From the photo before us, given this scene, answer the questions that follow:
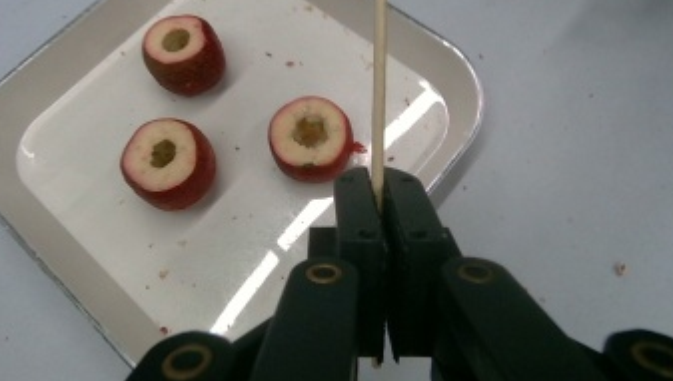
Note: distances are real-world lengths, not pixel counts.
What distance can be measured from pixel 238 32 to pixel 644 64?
167 millimetres

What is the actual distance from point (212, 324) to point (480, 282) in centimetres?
10.5

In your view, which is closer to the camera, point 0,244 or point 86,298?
point 86,298

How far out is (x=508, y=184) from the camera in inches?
6.32

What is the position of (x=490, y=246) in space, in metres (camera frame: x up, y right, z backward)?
(-0.020, 0.054, -0.154)

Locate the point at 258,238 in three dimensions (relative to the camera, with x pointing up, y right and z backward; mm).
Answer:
(-17, -28, -154)

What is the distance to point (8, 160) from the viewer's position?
0.540 ft

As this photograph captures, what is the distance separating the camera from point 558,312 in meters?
0.146

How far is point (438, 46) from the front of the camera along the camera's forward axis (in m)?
0.161

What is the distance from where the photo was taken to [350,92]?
0.172 metres

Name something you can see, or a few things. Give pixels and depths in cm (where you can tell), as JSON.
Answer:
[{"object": "white square tray", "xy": [464, 70], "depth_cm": 15.7}, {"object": "thin wooden skewer", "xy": [380, 50]}]

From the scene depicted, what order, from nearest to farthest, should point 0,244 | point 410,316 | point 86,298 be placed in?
point 410,316
point 86,298
point 0,244

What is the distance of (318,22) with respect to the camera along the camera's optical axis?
0.600 ft

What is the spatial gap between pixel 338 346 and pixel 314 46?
14.7cm

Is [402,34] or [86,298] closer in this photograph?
[86,298]

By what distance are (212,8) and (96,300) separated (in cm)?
12.7

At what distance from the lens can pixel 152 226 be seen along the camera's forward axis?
0.157 metres

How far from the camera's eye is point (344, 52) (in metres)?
0.178
